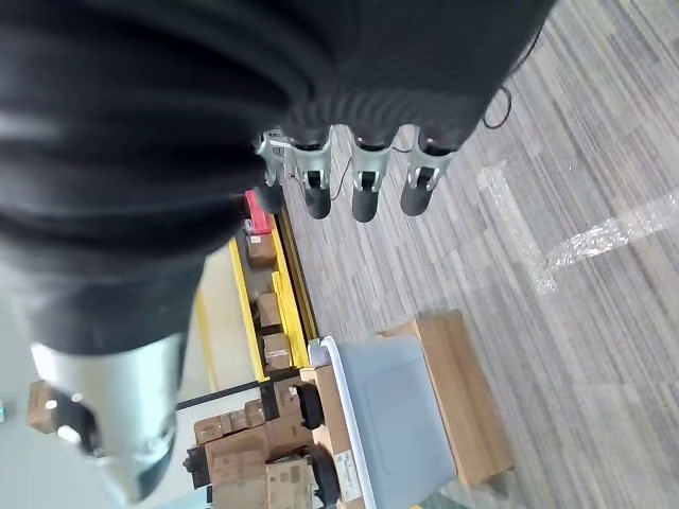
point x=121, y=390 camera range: 71 mm
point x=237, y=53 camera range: 53 mm
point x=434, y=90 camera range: 79 mm
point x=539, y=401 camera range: 878 mm
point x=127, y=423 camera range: 76 mm
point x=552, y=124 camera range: 726 mm
